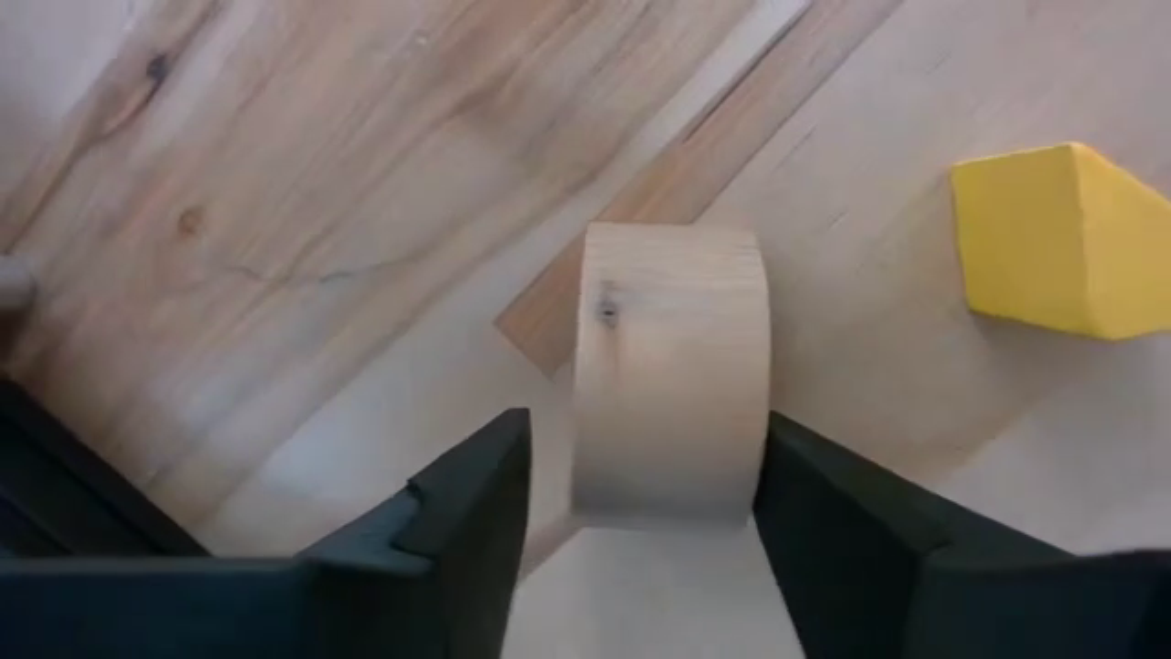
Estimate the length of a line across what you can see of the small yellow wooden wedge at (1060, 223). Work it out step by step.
Physical span ≈ 2.7 cm
Edge pixels: (1060, 145), (1060, 330)
Span in pixels = 330 - 145 = 185 px
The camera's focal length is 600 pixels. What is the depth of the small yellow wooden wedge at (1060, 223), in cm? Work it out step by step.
Depth = focal length · physical span / span in pixels = 600 · 2.7 / 185 = 8.8 cm
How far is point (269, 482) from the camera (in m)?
0.127
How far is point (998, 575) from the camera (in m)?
0.049
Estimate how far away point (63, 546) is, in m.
0.116
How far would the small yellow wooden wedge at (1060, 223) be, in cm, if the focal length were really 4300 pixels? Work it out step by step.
Depth = focal length · physical span / span in pixels = 4300 · 2.7 / 185 = 62.8 cm
